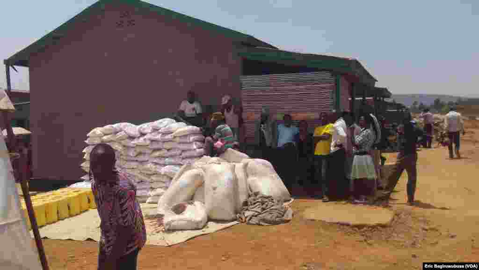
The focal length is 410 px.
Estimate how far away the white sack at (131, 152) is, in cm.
839.1
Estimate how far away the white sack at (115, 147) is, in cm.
843.8
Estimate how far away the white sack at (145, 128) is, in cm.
835.9
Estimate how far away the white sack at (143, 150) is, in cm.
833.6
